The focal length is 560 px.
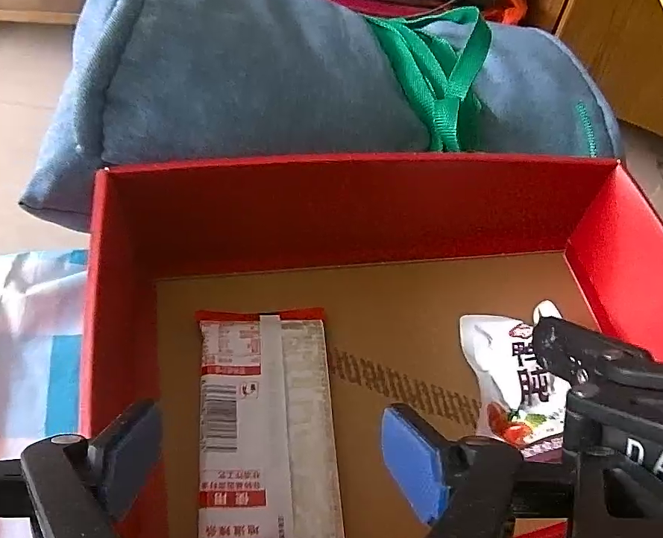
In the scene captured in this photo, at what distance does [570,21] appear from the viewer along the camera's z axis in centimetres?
66.8

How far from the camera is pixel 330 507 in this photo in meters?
0.206

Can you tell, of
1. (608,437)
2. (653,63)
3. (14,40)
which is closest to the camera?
(608,437)

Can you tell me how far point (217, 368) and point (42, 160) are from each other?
0.452 ft

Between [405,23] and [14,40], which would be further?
[14,40]

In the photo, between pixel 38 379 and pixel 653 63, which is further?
pixel 653 63

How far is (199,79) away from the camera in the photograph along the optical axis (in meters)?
0.246

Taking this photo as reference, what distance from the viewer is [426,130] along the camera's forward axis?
309 mm

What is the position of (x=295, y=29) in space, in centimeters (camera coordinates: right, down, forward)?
(-1.8, -13.9, 30.3)

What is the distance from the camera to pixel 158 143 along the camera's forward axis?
237 millimetres

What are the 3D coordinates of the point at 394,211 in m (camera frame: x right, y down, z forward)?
(0.031, -0.029, 0.277)

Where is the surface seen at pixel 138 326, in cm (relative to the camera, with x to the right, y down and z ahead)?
(-8.7, 2.6, 24.1)

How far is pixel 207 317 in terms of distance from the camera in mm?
258

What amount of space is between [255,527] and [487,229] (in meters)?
0.198

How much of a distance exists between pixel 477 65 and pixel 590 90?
11.5 centimetres

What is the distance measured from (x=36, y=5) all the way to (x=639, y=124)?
0.963 m

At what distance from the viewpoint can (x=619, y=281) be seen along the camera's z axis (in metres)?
0.290

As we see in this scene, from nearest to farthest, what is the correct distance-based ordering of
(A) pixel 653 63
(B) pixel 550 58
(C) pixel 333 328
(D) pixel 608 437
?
(D) pixel 608 437
(C) pixel 333 328
(B) pixel 550 58
(A) pixel 653 63

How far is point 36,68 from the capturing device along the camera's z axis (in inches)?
31.56

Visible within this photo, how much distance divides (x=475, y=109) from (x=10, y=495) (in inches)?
12.39

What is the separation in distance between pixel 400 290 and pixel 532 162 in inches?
3.82

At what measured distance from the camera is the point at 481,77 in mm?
346

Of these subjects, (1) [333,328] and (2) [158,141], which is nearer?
(2) [158,141]
